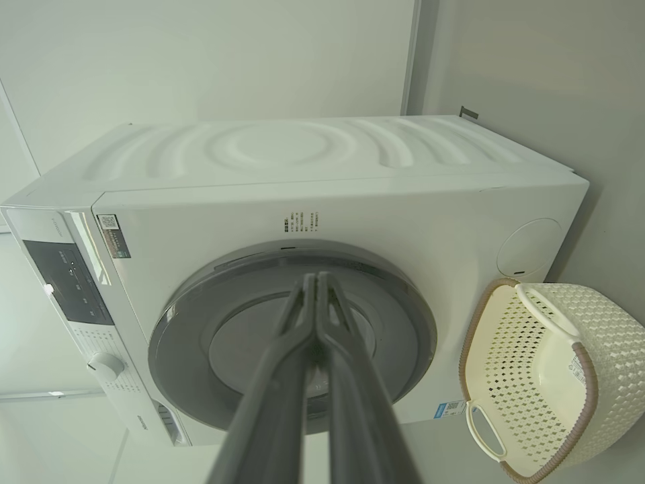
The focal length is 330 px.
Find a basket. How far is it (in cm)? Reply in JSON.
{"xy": [564, 361], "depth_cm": 54.6}
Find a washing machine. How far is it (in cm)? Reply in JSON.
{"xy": [173, 227], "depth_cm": 41.4}
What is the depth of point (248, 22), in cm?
83.7
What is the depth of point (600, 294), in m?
0.468
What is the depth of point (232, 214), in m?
0.416
